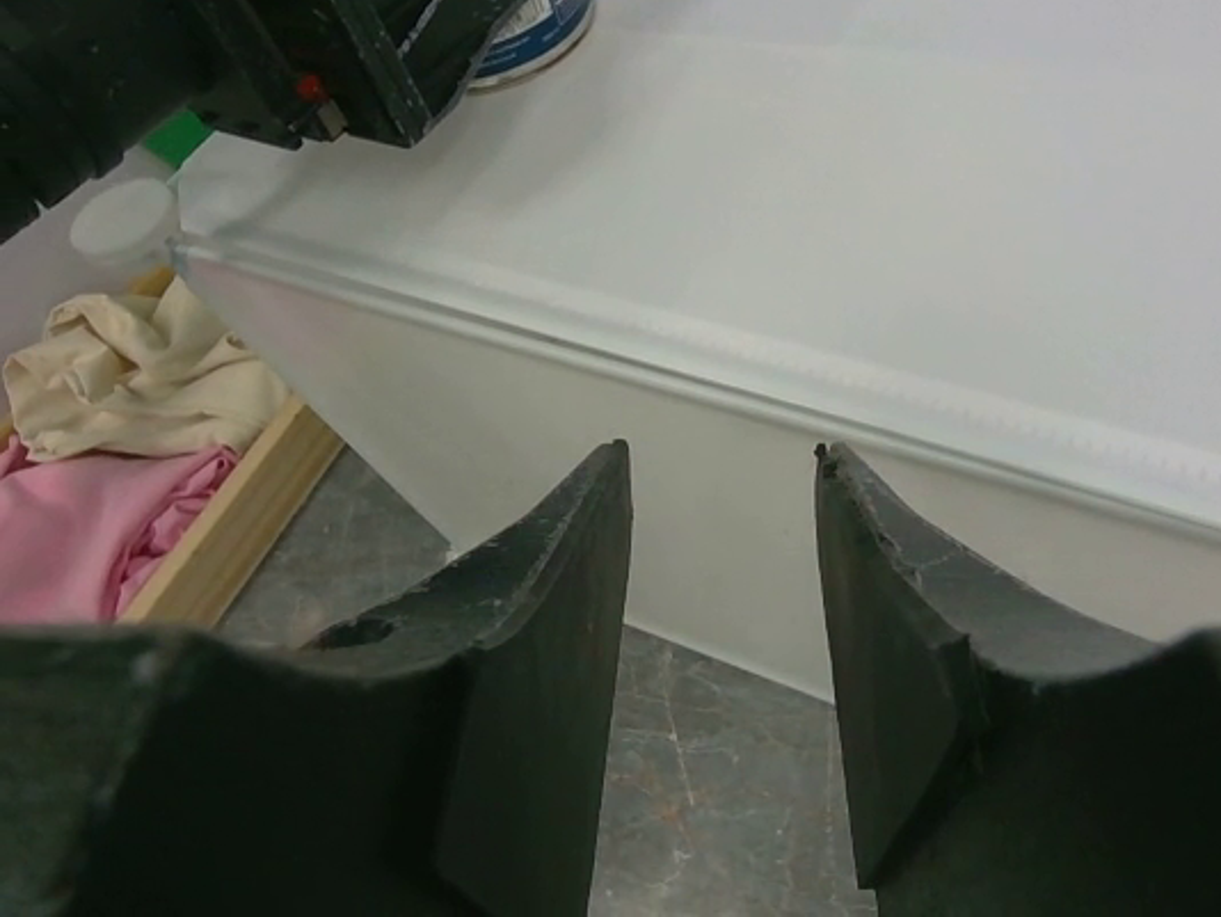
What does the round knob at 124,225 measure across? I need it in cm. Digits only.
3.8
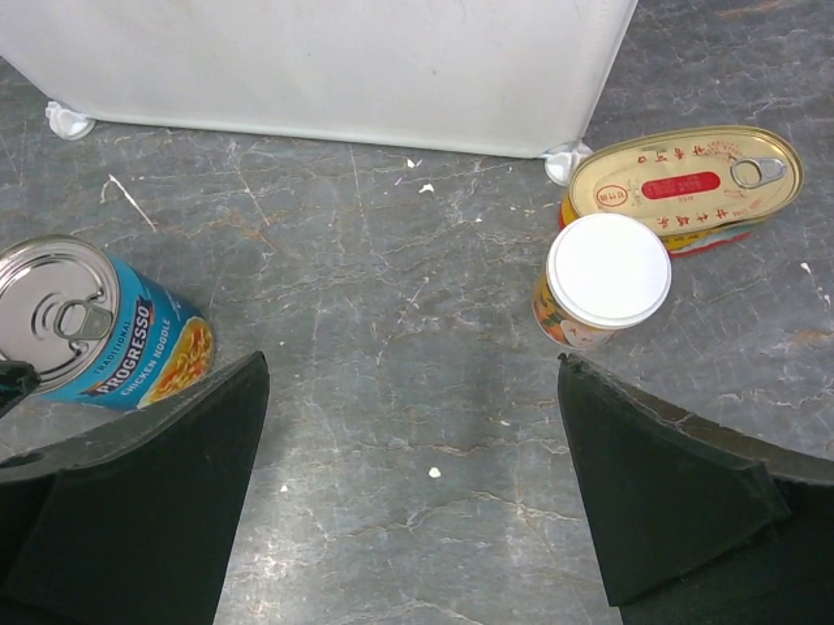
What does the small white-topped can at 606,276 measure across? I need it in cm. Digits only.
8.6
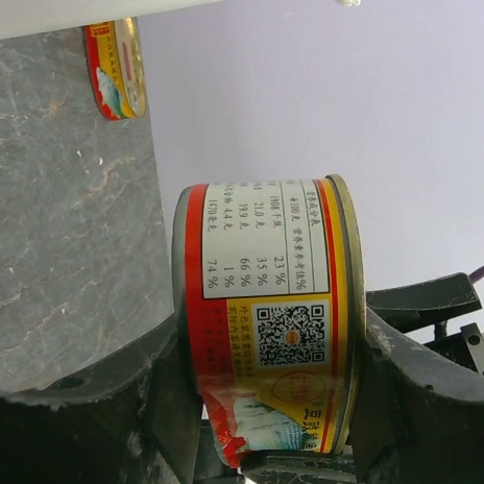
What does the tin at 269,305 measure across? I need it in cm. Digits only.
4.7
